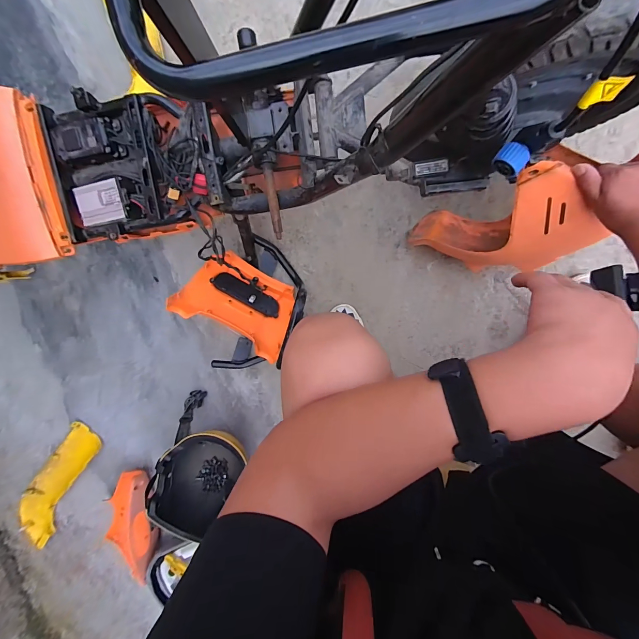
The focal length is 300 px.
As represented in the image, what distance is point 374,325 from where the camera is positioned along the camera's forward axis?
751 millimetres

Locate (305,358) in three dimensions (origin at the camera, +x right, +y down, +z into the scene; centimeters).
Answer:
(-1.3, 3.5, 28.0)

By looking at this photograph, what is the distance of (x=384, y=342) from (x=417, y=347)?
8.0cm

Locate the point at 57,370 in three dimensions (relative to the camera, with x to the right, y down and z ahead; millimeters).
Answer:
(-729, 143, 845)

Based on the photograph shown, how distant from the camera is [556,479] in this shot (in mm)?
377

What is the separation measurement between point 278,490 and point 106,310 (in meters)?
0.810

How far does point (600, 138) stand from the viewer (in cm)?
66.5

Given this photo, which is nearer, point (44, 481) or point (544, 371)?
point (544, 371)

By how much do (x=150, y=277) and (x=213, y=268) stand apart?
228mm

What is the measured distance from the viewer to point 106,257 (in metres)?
0.784

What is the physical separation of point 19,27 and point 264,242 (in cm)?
81.1

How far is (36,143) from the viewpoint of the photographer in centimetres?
51.4

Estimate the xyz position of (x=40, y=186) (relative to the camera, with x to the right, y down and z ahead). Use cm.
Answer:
(-47.9, -22.8, 52.1)

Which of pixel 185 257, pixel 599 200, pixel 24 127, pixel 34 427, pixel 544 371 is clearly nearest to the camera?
pixel 544 371

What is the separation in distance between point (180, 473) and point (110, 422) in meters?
0.269

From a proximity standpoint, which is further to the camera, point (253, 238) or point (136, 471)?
point (136, 471)

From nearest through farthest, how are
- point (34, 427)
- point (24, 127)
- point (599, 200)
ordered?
point (599, 200) → point (24, 127) → point (34, 427)

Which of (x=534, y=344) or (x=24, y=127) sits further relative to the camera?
(x=24, y=127)

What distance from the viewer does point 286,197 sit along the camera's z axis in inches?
19.91

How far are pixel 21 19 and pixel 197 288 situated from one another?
81.8 centimetres

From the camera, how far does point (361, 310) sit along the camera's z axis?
746 millimetres

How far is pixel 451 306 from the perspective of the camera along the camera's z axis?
0.727m

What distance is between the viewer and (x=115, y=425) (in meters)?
0.837
